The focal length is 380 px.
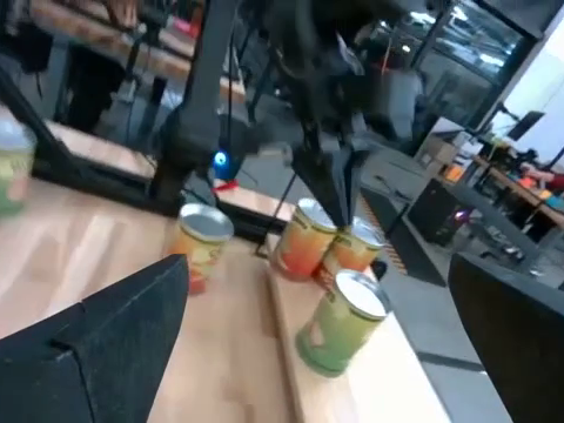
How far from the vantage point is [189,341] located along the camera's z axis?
43.3cm

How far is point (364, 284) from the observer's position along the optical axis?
421mm

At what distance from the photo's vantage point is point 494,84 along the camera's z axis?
4.691 meters

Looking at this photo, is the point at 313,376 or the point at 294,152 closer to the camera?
the point at 294,152

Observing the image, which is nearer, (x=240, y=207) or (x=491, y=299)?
(x=491, y=299)

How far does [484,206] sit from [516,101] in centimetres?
220.7

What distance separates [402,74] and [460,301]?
23.9 cm

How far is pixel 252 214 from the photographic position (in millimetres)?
690

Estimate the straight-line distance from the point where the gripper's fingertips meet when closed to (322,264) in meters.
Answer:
0.439

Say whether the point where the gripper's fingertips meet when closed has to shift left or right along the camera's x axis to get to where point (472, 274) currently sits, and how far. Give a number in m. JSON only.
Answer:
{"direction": "right", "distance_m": 0.034}

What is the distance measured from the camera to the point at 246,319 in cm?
50.0

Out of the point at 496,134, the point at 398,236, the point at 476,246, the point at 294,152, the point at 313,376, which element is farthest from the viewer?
the point at 496,134

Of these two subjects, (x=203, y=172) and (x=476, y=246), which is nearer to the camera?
(x=203, y=172)

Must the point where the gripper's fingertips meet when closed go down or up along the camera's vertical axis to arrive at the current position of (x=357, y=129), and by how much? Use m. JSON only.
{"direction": "up", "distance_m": 0.088}

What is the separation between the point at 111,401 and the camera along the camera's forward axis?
7.0 cm

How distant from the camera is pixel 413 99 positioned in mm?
310

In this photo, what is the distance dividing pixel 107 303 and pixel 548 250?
10.839 feet

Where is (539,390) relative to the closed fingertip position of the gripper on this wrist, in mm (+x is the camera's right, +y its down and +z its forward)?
(37, 17, -35)

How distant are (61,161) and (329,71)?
1.369ft

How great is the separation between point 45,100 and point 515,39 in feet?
16.475

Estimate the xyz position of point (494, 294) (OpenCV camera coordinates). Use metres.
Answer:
(0.048, 0.019, 0.086)

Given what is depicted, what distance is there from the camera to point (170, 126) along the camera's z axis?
55.0 centimetres

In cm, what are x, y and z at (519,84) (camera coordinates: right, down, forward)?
(286.0, -153.2, 450.4)

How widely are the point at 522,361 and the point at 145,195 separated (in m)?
0.587

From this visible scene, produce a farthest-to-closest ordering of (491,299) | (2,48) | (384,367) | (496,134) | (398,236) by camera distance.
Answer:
(496,134), (398,236), (2,48), (384,367), (491,299)

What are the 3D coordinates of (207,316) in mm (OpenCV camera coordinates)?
(-91, 129, 476)

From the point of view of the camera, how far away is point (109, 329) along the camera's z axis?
0.069 metres
